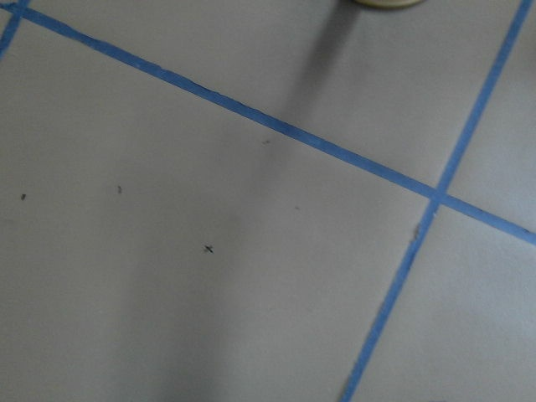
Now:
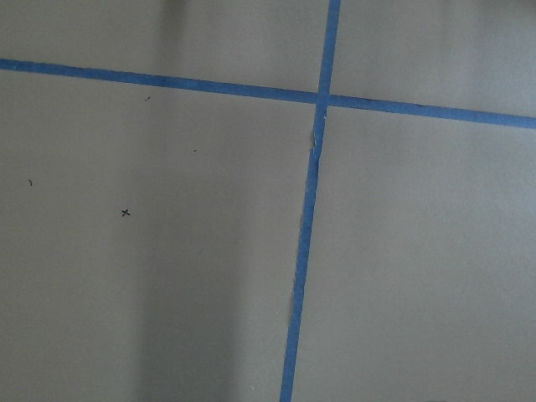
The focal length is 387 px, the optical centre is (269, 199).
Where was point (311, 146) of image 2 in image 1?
[412, 239]
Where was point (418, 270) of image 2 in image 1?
[474, 386]
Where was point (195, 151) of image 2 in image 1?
[298, 208]
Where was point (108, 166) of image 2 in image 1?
[207, 197]
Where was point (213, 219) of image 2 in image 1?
[296, 280]
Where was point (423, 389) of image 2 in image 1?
out of view
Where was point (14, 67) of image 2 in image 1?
[138, 65]
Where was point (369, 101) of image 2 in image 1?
[481, 212]
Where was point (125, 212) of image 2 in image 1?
[208, 248]
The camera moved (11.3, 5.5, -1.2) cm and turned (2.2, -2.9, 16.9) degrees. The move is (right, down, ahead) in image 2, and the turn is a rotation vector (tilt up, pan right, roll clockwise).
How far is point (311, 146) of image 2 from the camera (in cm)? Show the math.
Match in image 1: (412, 239)
Lens distortion: small
Without the rotation = (412, 239) rotated by (-2.2, 2.9, -16.9) degrees = (443, 208)
Parallax in x = 443 - 311 = 132 px
Pixels from centre = 443 - 269 = 174 px
Depth = (focal length * move right - pixels from centre * move ahead) / parallax = (387 * 11.3 - 174 * (-1.2)) / 132 = (4373.1 - (-208.8)) / 132 = 4581.9 / 132 = 34.7 cm
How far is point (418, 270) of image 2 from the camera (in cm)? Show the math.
Match in image 1: (474, 386)
Lens distortion: small
Without the rotation = (474, 386) rotated by (-2.2, 2.9, -16.9) degrees = (554, 336)
Parallax in x = 554 - 418 = 136 px
Pixels from centre = 554 - 269 = 285 px
Depth = (focal length * move right - pixels from centre * move ahead) / parallax = (387 * 11.3 - 285 * (-1.2)) / 136 = (4373.1 - (-342)) / 136 = 4715.1 / 136 = 34.7 cm
